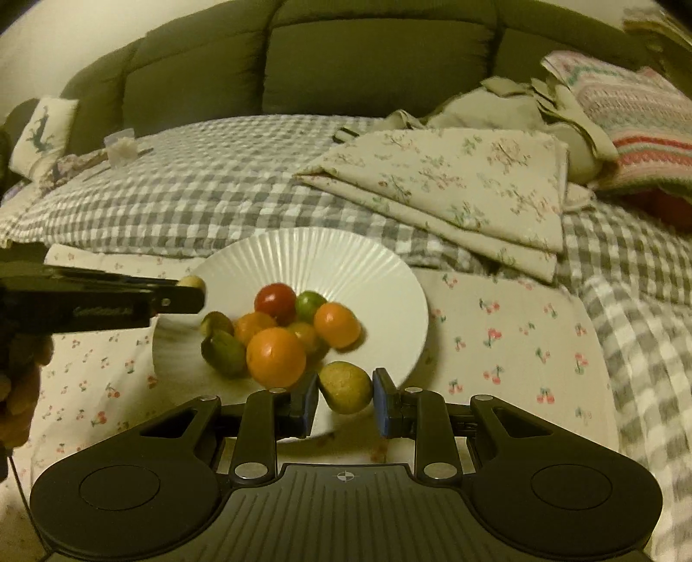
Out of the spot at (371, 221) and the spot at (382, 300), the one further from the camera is the spot at (371, 221).
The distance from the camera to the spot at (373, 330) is 0.238 m.
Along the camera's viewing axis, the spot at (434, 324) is 0.256 m out.
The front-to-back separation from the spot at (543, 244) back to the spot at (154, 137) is 0.432 m.
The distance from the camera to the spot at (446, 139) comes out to 0.395 m.
